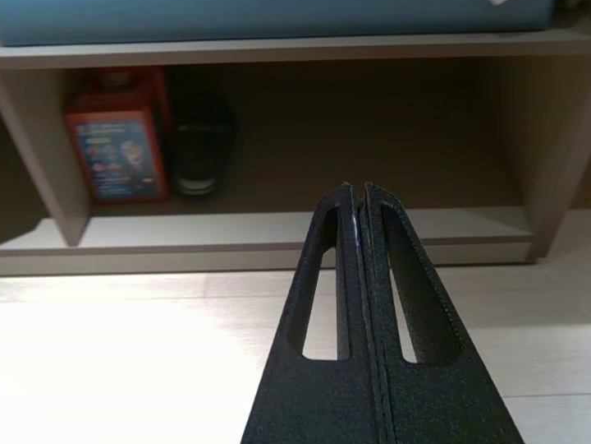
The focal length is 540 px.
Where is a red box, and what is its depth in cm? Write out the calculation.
Pixel: (116, 116)
Edge pixels: (71, 139), (168, 132)
Apparent span = sqrt((168 - 71)**2 + (139 - 132)**2) = 97 px
Real span ~ 15.9 cm
Distance = focal length * real span / apparent span = 540 * 15.9 / 97 = 88.5 cm
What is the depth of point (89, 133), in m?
0.88
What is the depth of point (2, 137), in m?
1.11
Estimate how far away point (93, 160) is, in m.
0.91
